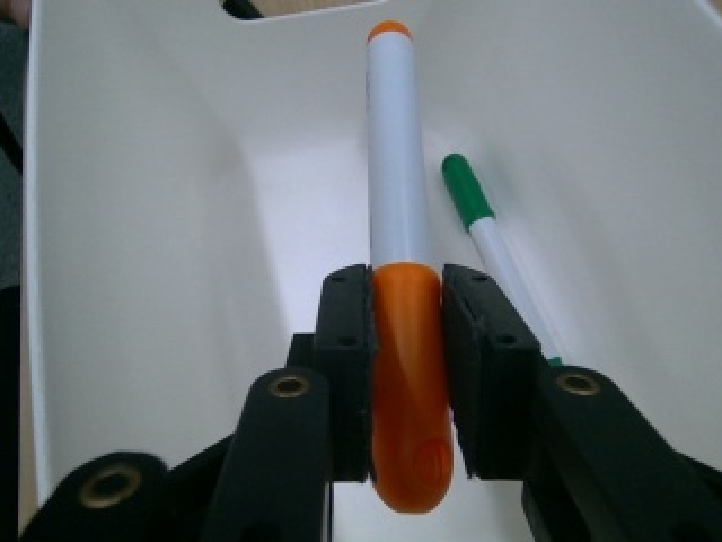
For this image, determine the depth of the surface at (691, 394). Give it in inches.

7.2

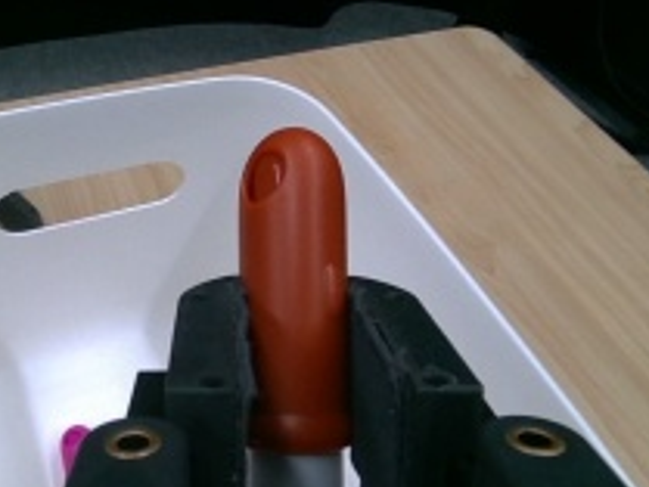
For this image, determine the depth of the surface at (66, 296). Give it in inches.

12.2

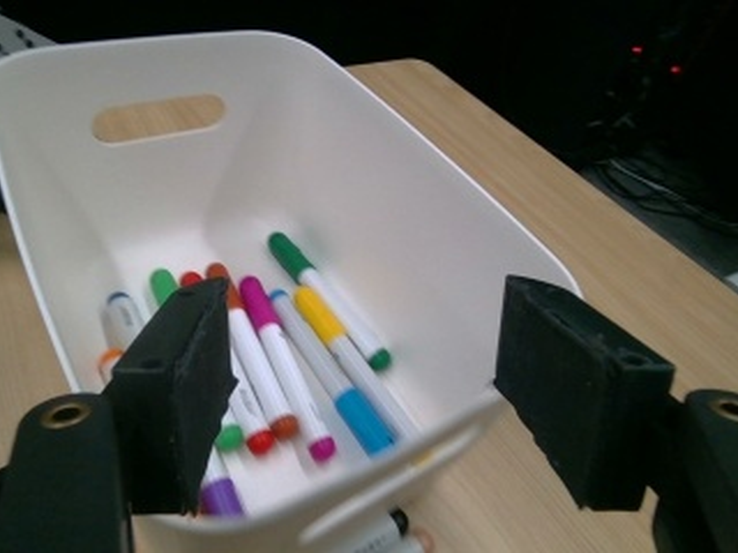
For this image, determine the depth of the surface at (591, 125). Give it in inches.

70.6

